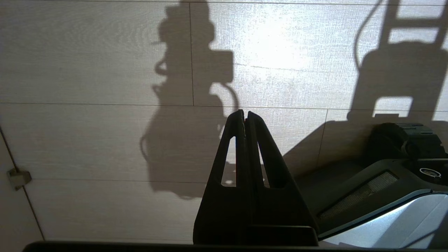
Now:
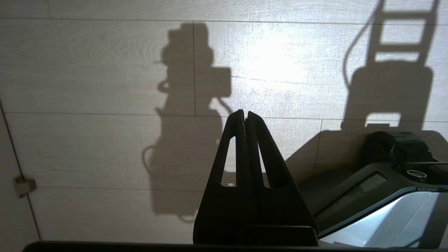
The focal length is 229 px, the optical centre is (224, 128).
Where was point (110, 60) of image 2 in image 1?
[100, 46]
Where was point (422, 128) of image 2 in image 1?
[433, 118]
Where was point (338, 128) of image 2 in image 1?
[345, 118]
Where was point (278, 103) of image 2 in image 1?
[281, 92]
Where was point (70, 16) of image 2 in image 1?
out of view
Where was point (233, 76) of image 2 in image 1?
[234, 63]
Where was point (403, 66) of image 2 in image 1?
[417, 52]
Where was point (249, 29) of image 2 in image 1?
[251, 11]
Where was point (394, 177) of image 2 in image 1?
[406, 177]
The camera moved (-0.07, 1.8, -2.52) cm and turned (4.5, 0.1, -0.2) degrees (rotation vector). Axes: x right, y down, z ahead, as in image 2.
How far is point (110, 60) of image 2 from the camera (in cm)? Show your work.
Same point in image 1: (100, 46)
Lens distortion: small
Corrected for the turn = (100, 46) rotated by (-4.5, -0.1, 0.2) degrees = (103, 65)
Disparity in x = 103 - 110 = -7 px, too small to triangulate
Depth by eye ≈ 46.3 cm
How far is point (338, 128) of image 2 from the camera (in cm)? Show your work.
Same point in image 1: (345, 118)
Lens distortion: small
Corrected for the turn = (345, 118) rotated by (-4.5, -0.1, 0.2) degrees = (344, 136)
Disparity in y = 136 - 128 = 8 px, too small to triangulate
Depth by eye ≈ 49.3 cm
